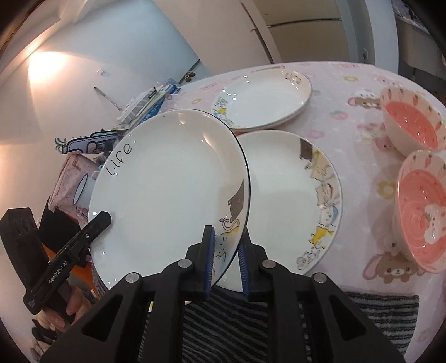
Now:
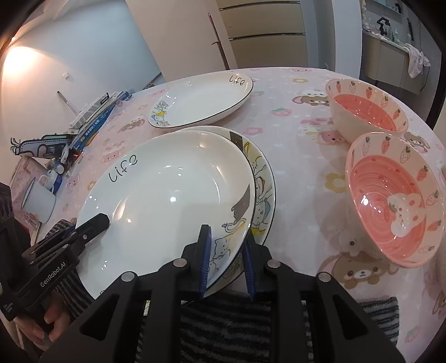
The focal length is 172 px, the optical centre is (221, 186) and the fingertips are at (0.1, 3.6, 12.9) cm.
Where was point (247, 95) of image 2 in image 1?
[309, 96]
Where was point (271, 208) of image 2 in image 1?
[339, 213]
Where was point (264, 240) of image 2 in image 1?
[332, 239]
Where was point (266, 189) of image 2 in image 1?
[334, 196]
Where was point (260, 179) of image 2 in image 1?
[329, 186]
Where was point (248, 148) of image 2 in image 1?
[318, 156]
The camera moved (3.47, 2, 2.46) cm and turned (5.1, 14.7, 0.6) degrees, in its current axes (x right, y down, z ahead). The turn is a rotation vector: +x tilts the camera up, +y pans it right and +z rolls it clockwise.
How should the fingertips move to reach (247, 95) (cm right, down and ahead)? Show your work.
Same point in image 1: (309, 96)
Lens distortion: too large to triangulate
Depth by eye ≈ 23.3 cm
Right of the camera ≈ 3.9 cm
Down from the camera ≈ -13.9 cm
Offset = (right, down, depth) − fingertips = (3.9, -13.9, 23.3) − (0.1, 3.6, 12.9) = (3.8, -17.5, 10.4) cm
Between the fingers? no
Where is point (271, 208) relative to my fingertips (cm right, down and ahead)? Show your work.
Same point in image 1: (339, 213)
Lens distortion: too large to triangulate
Depth by eye ≈ 12.8 cm
Right of the camera = (x − centre x) × depth ÷ focal length = (271 − 221) × 12.8 ÷ 172 = 3.7 cm
Down from the camera = (y − centre y) × depth ÷ focal length = (208 − 186) × 12.8 ÷ 172 = 1.6 cm
Offset = (right, down, depth) − fingertips = (3.7, 1.6, 12.8) − (0.1, 3.6, 12.9) = (3.6, -2.0, -0.1) cm
Between the fingers? no
